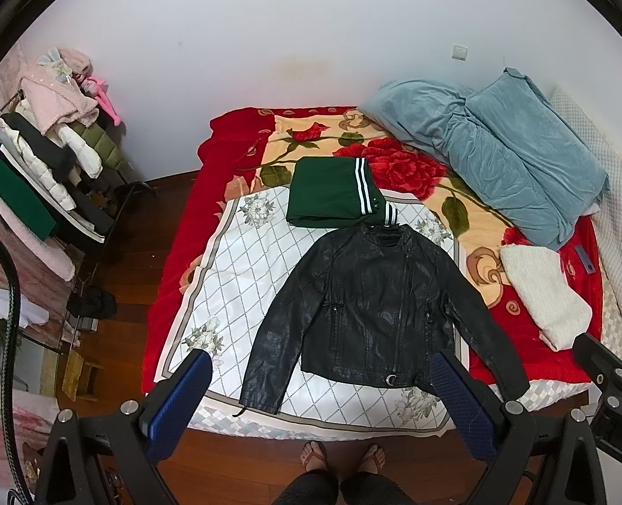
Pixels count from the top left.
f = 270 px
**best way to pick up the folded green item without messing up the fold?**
Support it from underneath and keep it level.

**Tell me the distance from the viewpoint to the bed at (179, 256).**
807 mm

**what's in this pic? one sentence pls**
A bedroom seen from above, with clothes laid out on a bed and two dark gripper arms reaching in from the bottom.

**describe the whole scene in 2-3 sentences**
A bed with a red and yellow floral blanket and a white patterned cloth has a black leather jacket spread on it, next to a folded green garment with white stripes. Blue bedding is bunched at the upper right, and a crowded clothes rack stands on the left over a dark wood floor. Someone's feet in sandals show at the bottom, between the gripper arms.

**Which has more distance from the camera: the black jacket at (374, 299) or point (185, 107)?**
Point (185, 107)

